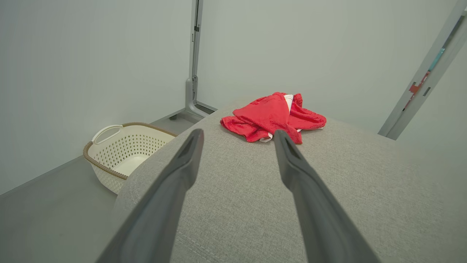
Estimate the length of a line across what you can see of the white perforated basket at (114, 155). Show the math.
Physical size ~ 24.2 cm
Opposite edges: (96, 174), (147, 124)
Apparent size = sqrt((147 - 96)**2 + (174 - 124)**2) = 71 px
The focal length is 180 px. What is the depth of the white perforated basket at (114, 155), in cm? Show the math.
Distance from the camera = focal length * physical size / apparent size = 180 * 24.2 / 71 = 61.4 cm
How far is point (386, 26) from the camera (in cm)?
61.3
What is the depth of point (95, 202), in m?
0.537
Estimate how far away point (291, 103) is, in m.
0.411
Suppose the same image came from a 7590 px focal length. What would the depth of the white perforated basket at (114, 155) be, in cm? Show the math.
Distance from the camera = focal length * physical size / apparent size = 7590 * 24.2 / 71 = 2587.0 cm
